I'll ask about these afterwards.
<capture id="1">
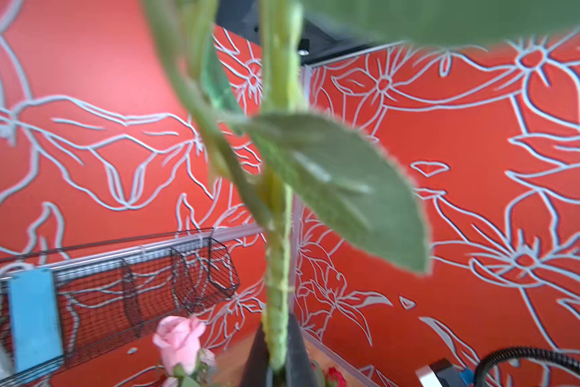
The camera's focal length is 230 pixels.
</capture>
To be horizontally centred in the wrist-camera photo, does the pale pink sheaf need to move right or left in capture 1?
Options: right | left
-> right
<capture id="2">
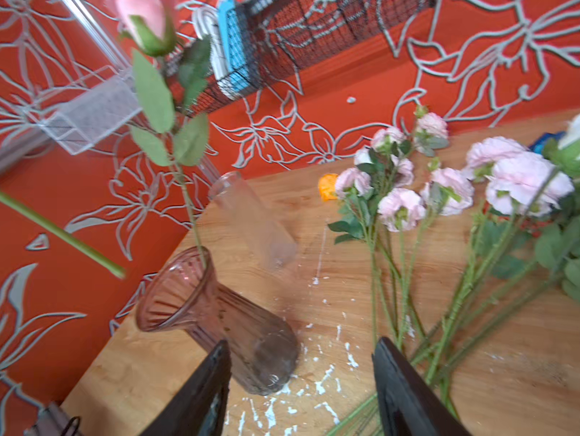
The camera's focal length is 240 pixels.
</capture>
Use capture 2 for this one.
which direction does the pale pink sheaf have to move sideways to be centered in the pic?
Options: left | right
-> left
